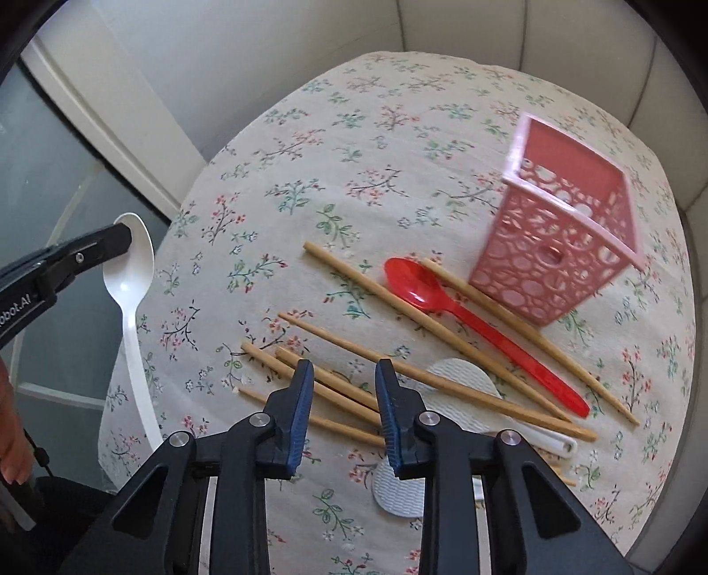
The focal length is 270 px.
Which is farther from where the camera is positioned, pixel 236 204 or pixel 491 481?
pixel 236 204

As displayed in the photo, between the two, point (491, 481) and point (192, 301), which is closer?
point (491, 481)

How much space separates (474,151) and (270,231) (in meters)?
0.214

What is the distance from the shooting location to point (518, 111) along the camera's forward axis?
23.2 cm

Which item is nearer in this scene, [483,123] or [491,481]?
[491,481]

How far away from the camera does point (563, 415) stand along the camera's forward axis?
12.7 centimetres

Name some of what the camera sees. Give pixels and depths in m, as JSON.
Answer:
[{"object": "red spoon", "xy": [442, 301], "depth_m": 0.173}, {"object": "pink perforated holder", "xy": [562, 247], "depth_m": 0.094}, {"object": "white spoon", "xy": [131, 265], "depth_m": 0.130}]

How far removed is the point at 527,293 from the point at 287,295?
6.58 inches

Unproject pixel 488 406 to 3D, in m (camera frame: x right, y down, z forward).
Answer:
(0.088, 0.066, 0.141)

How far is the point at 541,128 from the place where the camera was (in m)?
0.100

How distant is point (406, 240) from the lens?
198mm

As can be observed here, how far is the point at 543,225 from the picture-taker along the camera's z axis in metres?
0.093

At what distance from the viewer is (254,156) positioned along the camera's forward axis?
0.267 m

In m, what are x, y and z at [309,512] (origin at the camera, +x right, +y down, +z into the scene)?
(-0.025, 0.149, 0.145)

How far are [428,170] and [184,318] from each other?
260mm

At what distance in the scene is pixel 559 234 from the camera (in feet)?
0.295

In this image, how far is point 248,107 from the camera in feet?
1.249

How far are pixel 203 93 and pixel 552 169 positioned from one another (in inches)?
18.38
